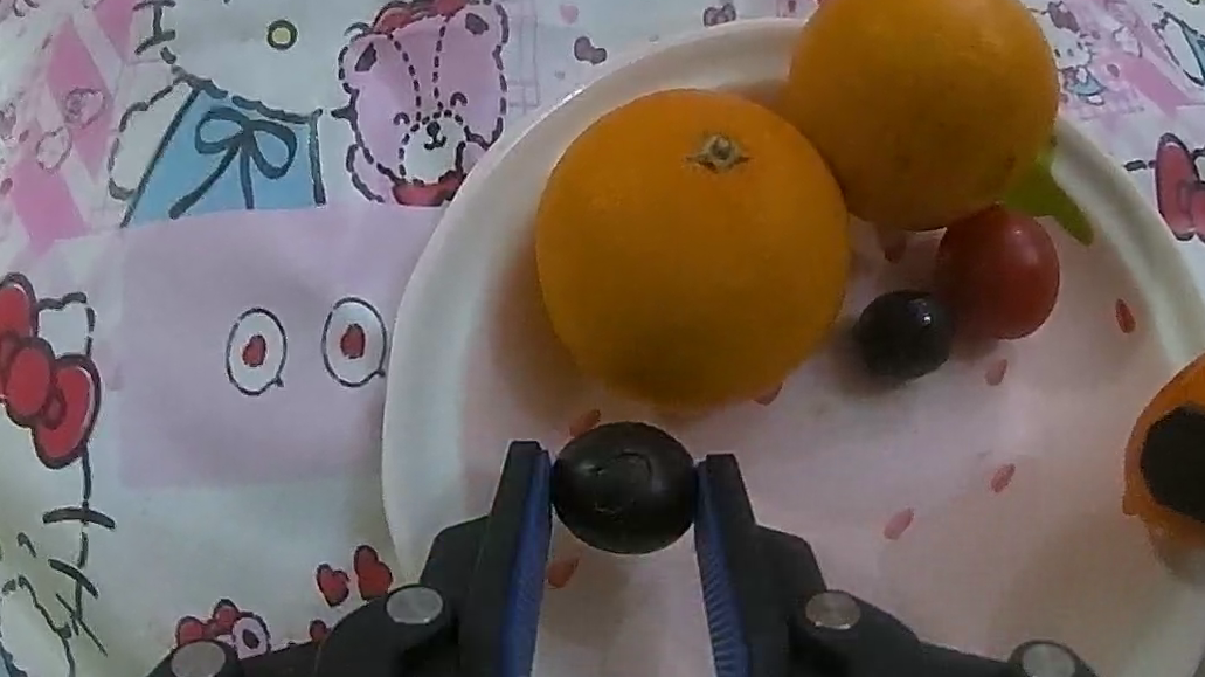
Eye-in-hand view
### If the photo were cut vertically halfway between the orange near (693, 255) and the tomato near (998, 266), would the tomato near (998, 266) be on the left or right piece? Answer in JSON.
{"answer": "right"}

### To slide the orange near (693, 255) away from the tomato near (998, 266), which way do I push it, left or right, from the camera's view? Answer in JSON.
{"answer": "left"}

